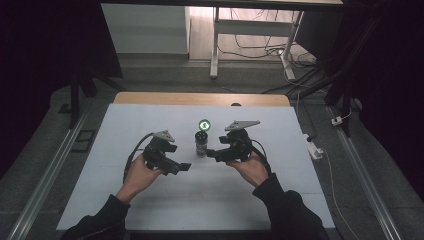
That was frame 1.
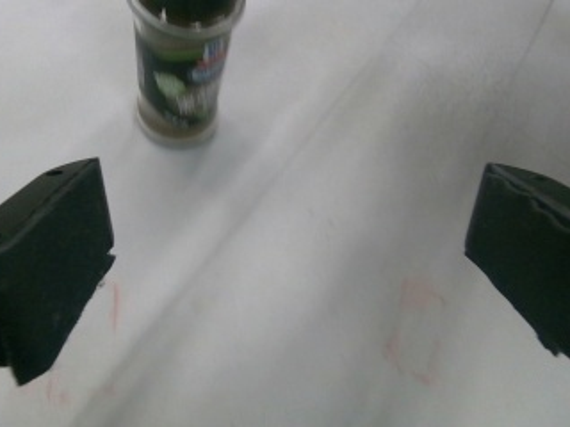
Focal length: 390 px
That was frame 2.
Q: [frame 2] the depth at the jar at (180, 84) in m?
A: 0.154 m.
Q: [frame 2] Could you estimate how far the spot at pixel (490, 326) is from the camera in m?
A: 0.207 m.
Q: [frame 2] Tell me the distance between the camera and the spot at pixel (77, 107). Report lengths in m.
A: 0.188 m.
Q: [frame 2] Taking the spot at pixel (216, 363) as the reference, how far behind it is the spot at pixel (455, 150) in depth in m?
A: 0.089 m.
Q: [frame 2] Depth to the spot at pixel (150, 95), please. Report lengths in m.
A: 0.164 m.
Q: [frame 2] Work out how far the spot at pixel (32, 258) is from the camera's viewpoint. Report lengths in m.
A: 0.061 m.
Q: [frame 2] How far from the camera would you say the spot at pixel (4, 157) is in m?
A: 0.169 m.
